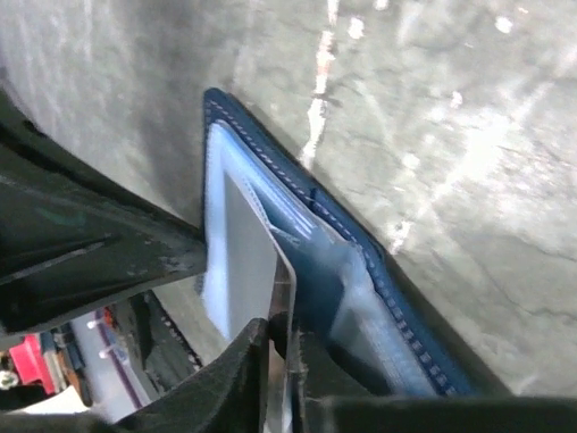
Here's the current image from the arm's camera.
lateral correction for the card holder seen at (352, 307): 0.019 m to the right.
